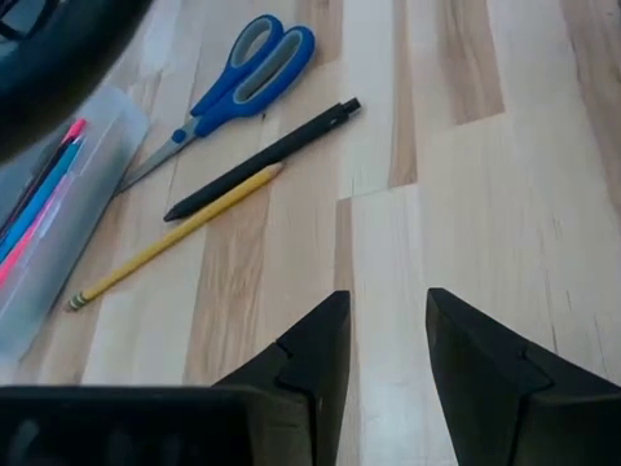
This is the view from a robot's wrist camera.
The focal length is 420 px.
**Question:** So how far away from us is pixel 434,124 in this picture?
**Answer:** Its depth is about 20.3 centimetres.

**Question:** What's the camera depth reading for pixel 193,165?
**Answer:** It's 29.9 centimetres away.

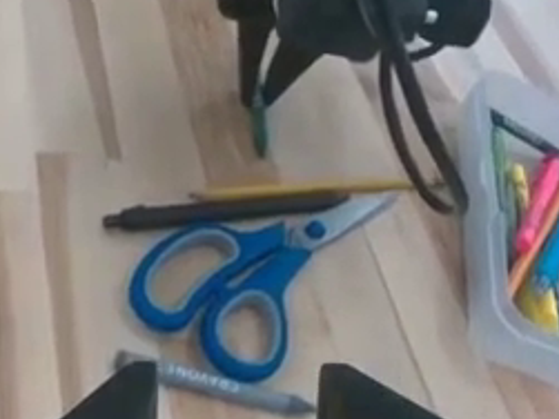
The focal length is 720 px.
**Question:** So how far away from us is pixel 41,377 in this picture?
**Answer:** Its depth is about 26.4 centimetres.

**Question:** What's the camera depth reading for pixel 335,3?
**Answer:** It's 32.1 centimetres away.

